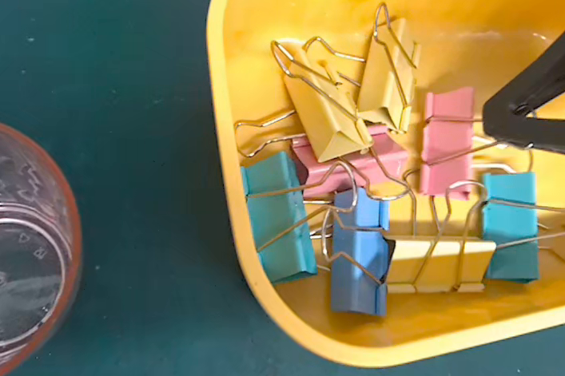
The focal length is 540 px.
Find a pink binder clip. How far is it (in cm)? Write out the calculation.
Pixel: (380, 164)
Endpoints: (299, 169), (408, 152)
Size in pixels = sqrt((408 - 299)**2 + (169 - 152)**2) = 110 px
True size ~ 5.3 cm
Depth = focal length * true size / size in pixels = 540 * 5.3 / 110 = 26.0 cm
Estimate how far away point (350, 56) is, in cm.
28.2
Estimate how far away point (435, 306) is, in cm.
24.8
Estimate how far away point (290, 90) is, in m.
0.260
